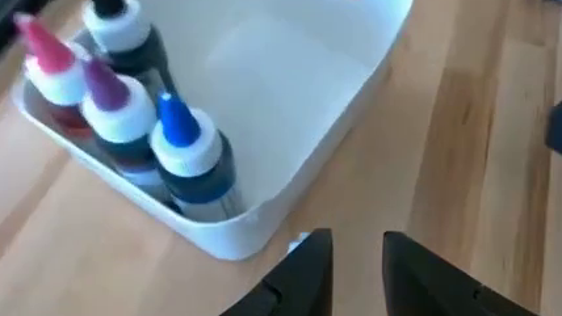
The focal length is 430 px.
### Depth-wise, the point at <493, 298> or the point at <187, 272>: which comes first? Answer in a sentence.
Comparing the point at <493, 298> and the point at <187, 272>, the smaller distance from the camera belongs to the point at <493, 298>.

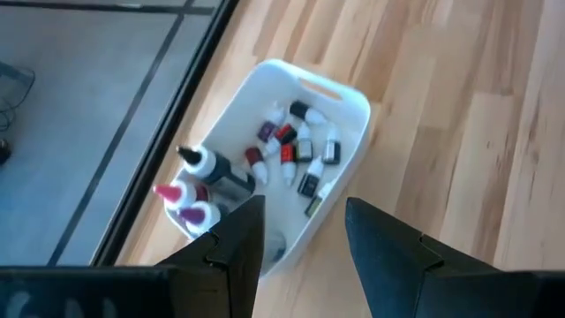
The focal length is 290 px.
### Depth-wise, the point at <237, 215> or the point at <212, 193>: which comes first? Answer in a sentence.
Comparing the point at <237, 215> and the point at <212, 193>, the smaller distance from the camera belongs to the point at <237, 215>.

